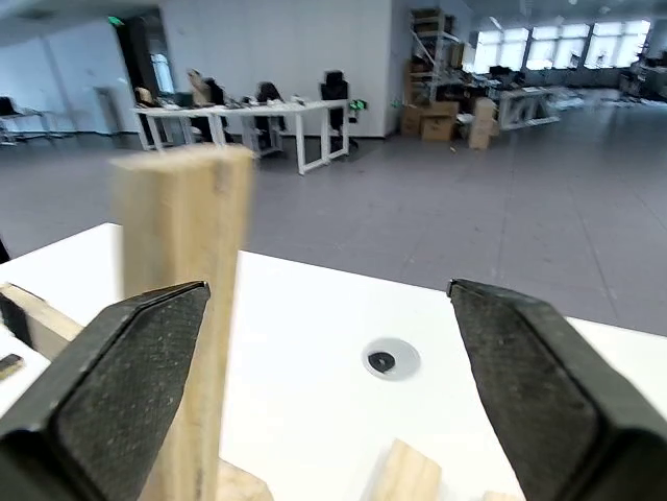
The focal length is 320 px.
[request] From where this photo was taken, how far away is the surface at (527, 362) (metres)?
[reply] The camera is 0.063m from the surface at (527, 362).
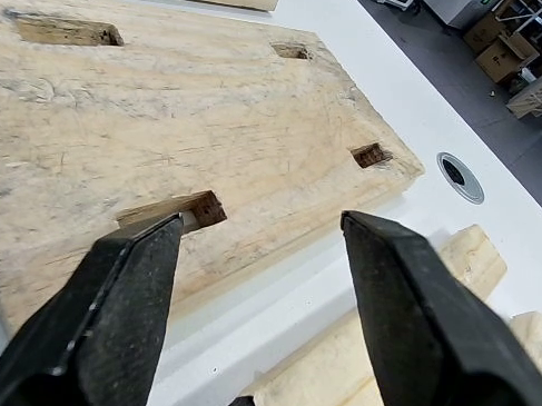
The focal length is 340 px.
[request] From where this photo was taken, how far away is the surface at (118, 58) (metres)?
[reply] The camera is 0.136m from the surface at (118, 58).
